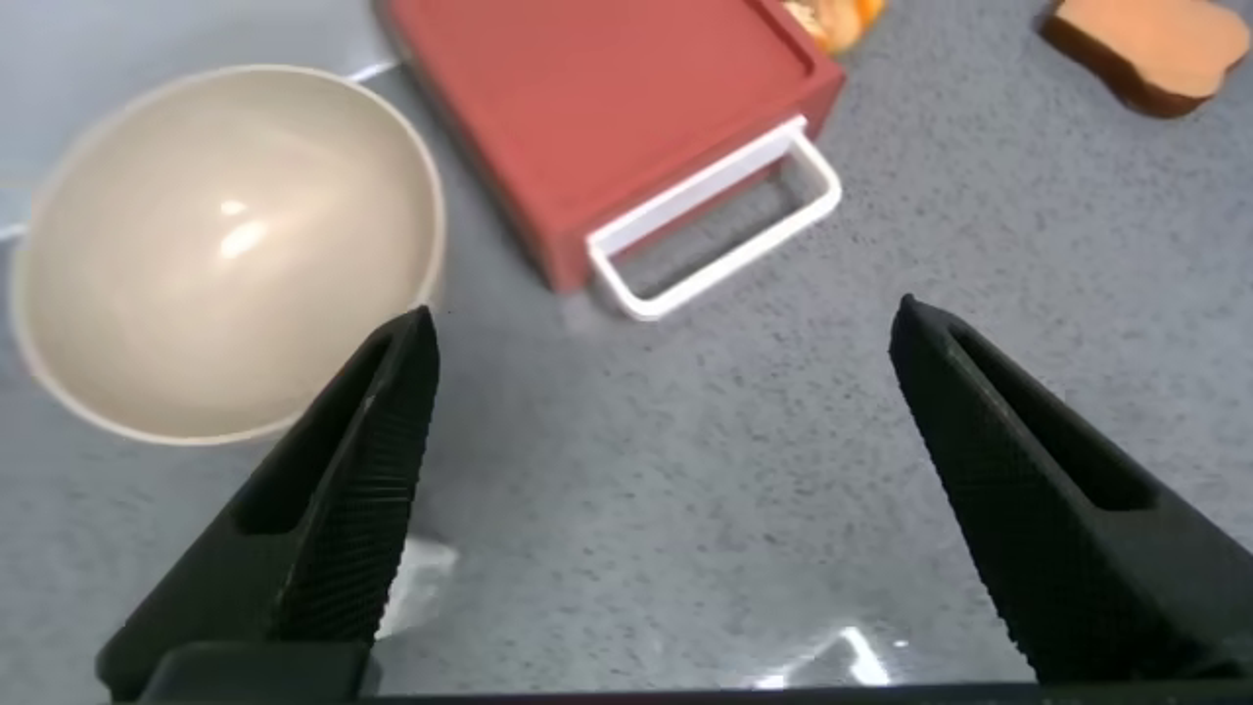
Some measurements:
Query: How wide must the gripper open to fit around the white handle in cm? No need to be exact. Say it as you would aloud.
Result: Six centimetres.
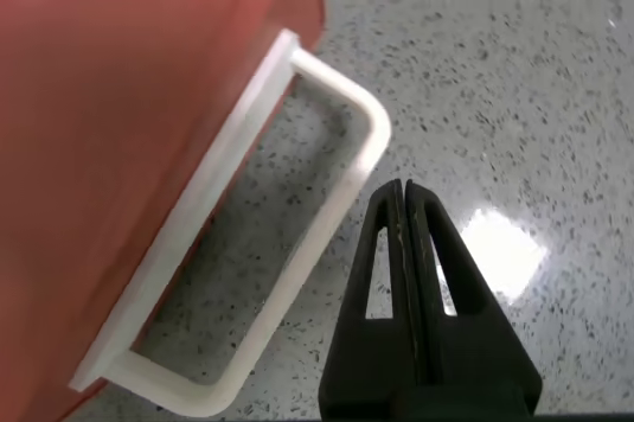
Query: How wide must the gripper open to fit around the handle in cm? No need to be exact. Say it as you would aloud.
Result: Five centimetres.
